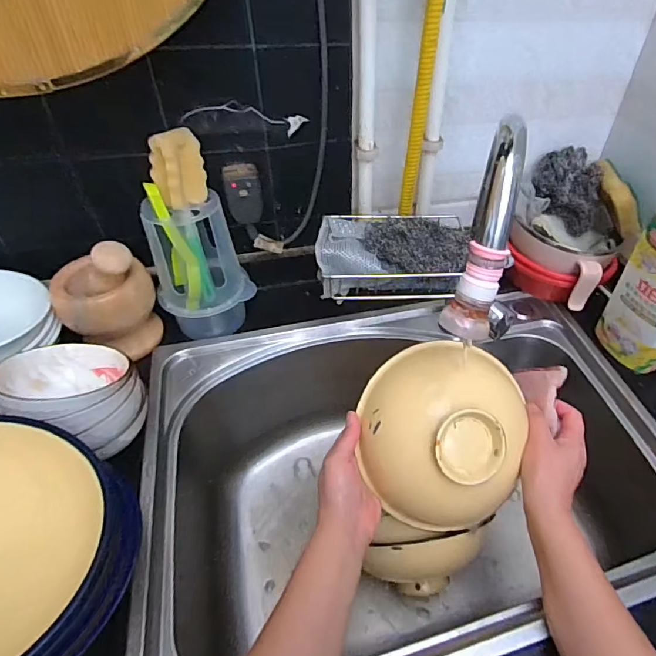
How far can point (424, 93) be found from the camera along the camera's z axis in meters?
0.50

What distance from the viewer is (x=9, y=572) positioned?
0.41 metres

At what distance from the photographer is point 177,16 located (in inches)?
15.60

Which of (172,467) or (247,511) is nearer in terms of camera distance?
(172,467)

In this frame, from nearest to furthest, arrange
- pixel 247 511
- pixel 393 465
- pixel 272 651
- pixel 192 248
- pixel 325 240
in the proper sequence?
pixel 272 651
pixel 393 465
pixel 325 240
pixel 192 248
pixel 247 511

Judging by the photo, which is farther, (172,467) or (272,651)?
(172,467)

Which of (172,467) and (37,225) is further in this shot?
(37,225)

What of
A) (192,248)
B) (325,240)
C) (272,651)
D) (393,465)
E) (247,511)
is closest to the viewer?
(272,651)

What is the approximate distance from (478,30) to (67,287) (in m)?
0.58

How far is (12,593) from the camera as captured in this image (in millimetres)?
410

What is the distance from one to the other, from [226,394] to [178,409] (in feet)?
0.29

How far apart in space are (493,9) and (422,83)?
0.14 meters

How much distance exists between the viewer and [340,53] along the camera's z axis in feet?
1.70

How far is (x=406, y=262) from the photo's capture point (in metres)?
0.53

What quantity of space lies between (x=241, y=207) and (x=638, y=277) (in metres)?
0.50

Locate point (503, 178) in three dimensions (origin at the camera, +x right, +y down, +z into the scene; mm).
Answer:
(131, -111, 322)

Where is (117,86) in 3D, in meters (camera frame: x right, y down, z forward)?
(-0.263, -0.316, 0.627)

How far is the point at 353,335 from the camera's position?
0.68 m

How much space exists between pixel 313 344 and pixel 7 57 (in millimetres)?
435

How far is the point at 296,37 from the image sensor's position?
510 mm

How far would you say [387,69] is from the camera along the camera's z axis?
52.8 centimetres

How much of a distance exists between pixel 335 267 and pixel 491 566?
18.19 inches

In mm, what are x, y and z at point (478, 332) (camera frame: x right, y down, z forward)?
(122, 2, 357)
